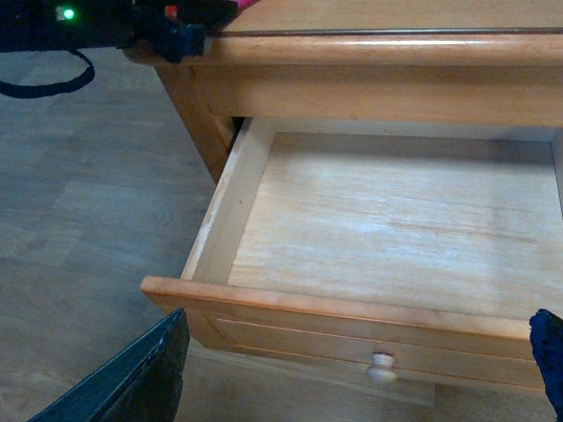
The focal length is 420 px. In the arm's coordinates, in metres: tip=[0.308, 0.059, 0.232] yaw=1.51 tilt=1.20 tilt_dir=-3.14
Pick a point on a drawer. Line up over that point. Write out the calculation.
Drawer: pixel (349, 316)
Where the gripper would land: below the image
Gap right in the image ≈ -0.011 m
Gap up in the image ≈ 0.083 m
Image right, in the arm's axes = (cos(yaw), sin(yaw)) = (cos(1.51), sin(1.51)) = (0.061, 0.998)
Image up, in the arm's axes = (-sin(yaw), cos(yaw)) = (-0.998, 0.061)
Move = gap right * image right + gap up * image up = -0.011 * (0.061, 0.998) + 0.083 * (-0.998, 0.061) = (-0.084, -0.006) m
Goal = tip + move = (0.308, 0.059) + (-0.084, -0.006) = (0.224, 0.053) m
Distance to move = sqrt((-0.084)^2 + (-0.006)^2) = 0.084 m
Lined up before the move (within 0.02 m)? 0.084 >= 0.02, so no
